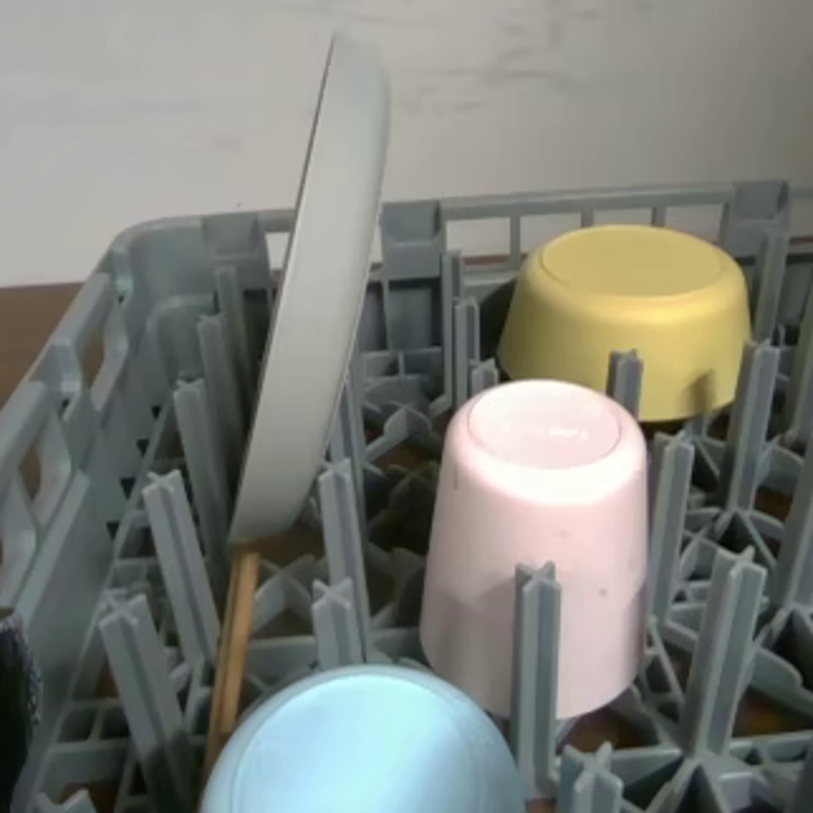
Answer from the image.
Point to a blue cup, then give the depth in mm. Don't guess: give "N/A" if it isn't shown. -> column 367, row 751, 157 mm
Find the chopsticks and give the pixel. Don't guess: give "N/A" if it isn't shown. -> column 231, row 637
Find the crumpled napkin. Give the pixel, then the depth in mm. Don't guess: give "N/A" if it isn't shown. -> N/A
Point to a plate. Don't guess: give "N/A" if it isn't shown. -> column 319, row 284
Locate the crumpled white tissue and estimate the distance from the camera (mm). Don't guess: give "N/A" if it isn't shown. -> N/A
